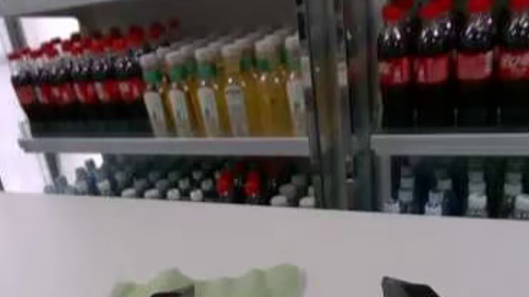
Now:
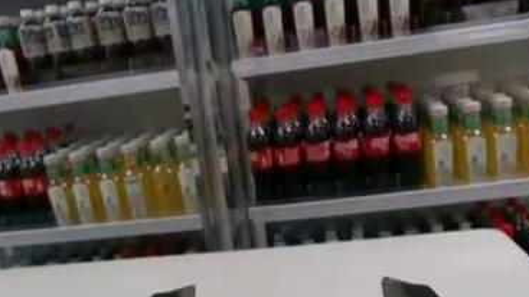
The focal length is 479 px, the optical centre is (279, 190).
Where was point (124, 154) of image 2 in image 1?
[225, 58]
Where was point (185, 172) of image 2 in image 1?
[295, 83]
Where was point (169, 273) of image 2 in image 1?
[240, 237]
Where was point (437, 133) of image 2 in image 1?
out of view
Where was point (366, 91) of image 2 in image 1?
out of view
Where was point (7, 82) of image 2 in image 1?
out of view
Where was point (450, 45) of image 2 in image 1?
out of view
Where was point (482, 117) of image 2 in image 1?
out of view
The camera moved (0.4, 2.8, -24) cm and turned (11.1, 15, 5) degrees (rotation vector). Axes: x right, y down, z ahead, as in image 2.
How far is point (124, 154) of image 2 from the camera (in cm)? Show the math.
Match in image 1: (225, 58)
Lens distortion: small
Corrected for the turn = (225, 58) rotated by (-11.1, -15, -5) degrees = (87, 160)
Disparity in x = 87 - 124 = -37 px
Pixels from centre = 87 - 279 = -192 px
Depth = (focal length * move right - pixels from centre * move ahead) / disparity = (479 * 0.4 - (-192) * (-24)) / (-37) = (191.6 - 4608) / (-37) = -4416.4 / (-37) = 119.4 cm
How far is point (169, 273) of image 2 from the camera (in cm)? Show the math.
Match in image 1: (240, 237)
Lens distortion: small
Corrected for the turn = (240, 237) rotated by (-11.1, -15, -5) degrees = (112, 349)
Disparity in y = 349 - 273 = 76 px
Pixels from centre = 349 - 190 = 159 px
Depth = (focal length * move down - pixels from centre * move ahead) / disparity = (479 * 2.8 - 159 * (-24)) / 76 = (1341.2 - (-3816)) / 76 = 5157.2 / 76 = 67.9 cm
